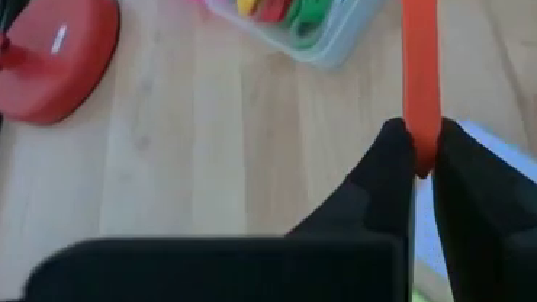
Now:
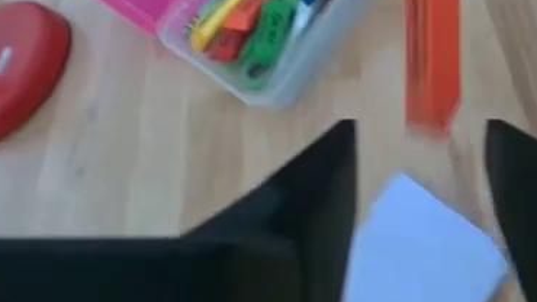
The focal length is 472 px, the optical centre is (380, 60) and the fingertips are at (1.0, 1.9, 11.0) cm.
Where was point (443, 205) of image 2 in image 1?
[510, 149]
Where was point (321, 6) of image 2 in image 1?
out of view
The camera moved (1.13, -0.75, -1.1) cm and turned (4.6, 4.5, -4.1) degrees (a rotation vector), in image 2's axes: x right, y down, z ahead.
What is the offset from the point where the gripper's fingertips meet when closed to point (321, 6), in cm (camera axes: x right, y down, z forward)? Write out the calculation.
Match in image 1: out of view, so can't triangulate
Depth ≈ 34.6 cm
Right of the camera = (x - centre x) * depth / focal length = (321 - 380) * 34.6 / 472 = -4.3 cm
Down from the camera = (y - centre y) * depth / focal length = (6 - 60) * 34.6 / 472 = -4.0 cm
From the fingertips = (right, down, depth) - fingertips = (-4.3, -4.0, 34.6) - (1.0, 1.9, 11.0) = (-5.3, -5.9, 23.6) cm
Is that point where the fingertips would close? no
